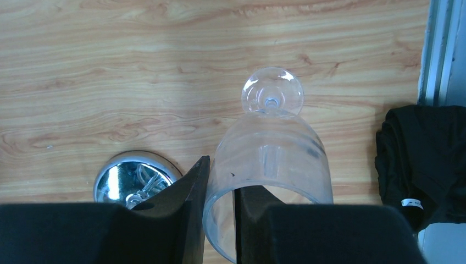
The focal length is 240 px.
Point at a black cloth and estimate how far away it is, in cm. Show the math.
Position in the image: (421, 136)
Edges: (420, 106), (420, 229)
Size in pixels = 229 - 106 = 123 px
True size ≈ 14.9 cm
Depth = focal length * true size / size in pixels = 240 * 14.9 / 123 = 29.1 cm
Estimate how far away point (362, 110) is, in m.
0.31
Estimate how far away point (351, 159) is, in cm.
32.9
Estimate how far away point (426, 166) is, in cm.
25.4
